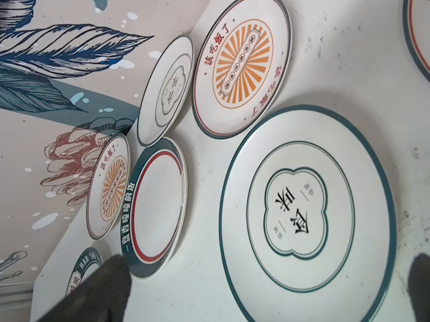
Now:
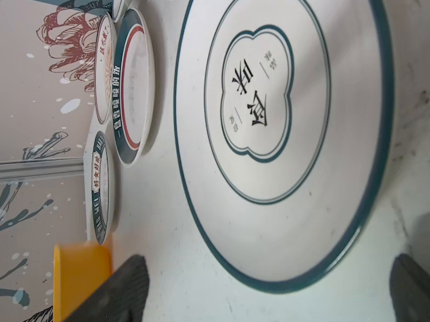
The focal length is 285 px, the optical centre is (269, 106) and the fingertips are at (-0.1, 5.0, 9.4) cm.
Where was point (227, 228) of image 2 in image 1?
[276, 316]
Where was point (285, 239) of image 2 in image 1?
[329, 313]
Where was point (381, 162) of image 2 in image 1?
[393, 251]
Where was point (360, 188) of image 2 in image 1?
[382, 267]
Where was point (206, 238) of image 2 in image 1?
out of view
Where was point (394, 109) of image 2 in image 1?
[396, 220]
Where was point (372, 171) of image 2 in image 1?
[388, 257]
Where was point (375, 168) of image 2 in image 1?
[390, 255]
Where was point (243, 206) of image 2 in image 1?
[289, 296]
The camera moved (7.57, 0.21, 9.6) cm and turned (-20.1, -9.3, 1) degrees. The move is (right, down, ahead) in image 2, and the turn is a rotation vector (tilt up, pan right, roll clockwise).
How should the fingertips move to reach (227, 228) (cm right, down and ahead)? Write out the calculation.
In image 1: (276, 316)
Lens distortion: small
Without the rotation = (276, 316) rotated by (20.1, 9.3, -1) degrees = (321, 191)
Shift in x = 321 - 227 = 94 px
Pixels from centre = 321 - 269 = 52 px
Depth = (focal length × move right - pixels from centre × move ahead) / shift = (285 × 7.57 - 52 × 9.6) / 94 = (2157.45 - 499.2) / 94 = 1658.25 / 94 = 17.6 cm
Right of the camera ≈ -2.6 cm
Down from the camera ≈ 7.1 cm
From the fingertips = (right, down, depth) - fingertips = (-2.6, 7.1, 17.6) - (-0.1, 5.0, 9.4) = (-2.5, 2.1, 8.2) cm
If I closed now, would that point be between the fingertips? no
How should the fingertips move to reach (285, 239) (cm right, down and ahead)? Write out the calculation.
In image 1: (329, 313)
Lens distortion: small
Without the rotation = (329, 313) rotated by (20.1, 9.3, -1) degrees = (368, 191)
Shift in x = 368 - 285 = 83 px
Pixels from centre = 368 - 269 = 99 px
Depth = (focal length × move right - pixels from centre × move ahead) / shift = (285 × 7.57 - 99 × 9.6) / 83 = (2157.45 - 950.4) / 83 = 1207.05 / 83 = 14.5 cm
Right of the camera ≈ 0.8 cm
Down from the camera ≈ 6.4 cm
From the fingertips = (right, down, depth) - fingertips = (0.8, 6.4, 14.5) - (-0.1, 5.0, 9.4) = (0.9, 1.4, 5.1) cm
If I closed now, would that point be between the fingertips? no
